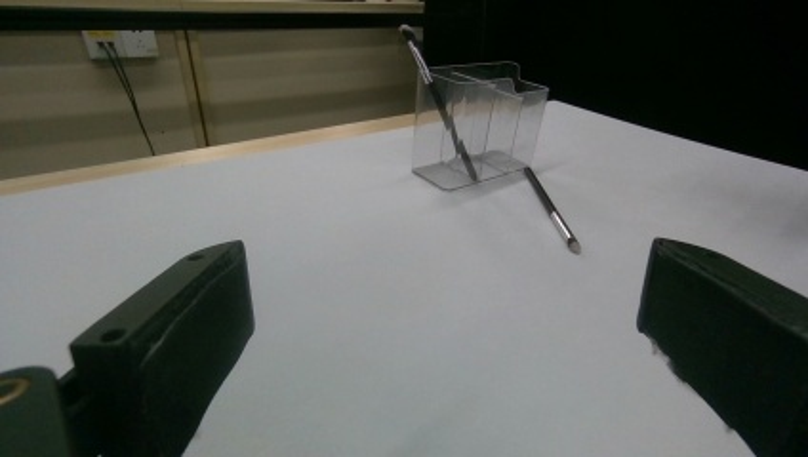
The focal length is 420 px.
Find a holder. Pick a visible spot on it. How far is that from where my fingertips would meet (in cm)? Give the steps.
Where the fingertips would meet: pixel (439, 256), depth ~ 11.4 cm
Holder: pixel (494, 101), depth ~ 36.5 cm
Forward = object depth - fingertip depth = 36.5 - 11.4 = 25.1 cm
Right of the fingertips ~ 7.0 cm
Down from the fingertips ~ -12.0 cm
Straight-line distance = sqrt(forward**2 + right**2 + down**2) = sqrt(25.1**2 + 7.0**2 + (-12.0)**2) = 28.7 cm
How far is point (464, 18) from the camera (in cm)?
125.7
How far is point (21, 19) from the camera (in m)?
0.76
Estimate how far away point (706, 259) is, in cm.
7.8
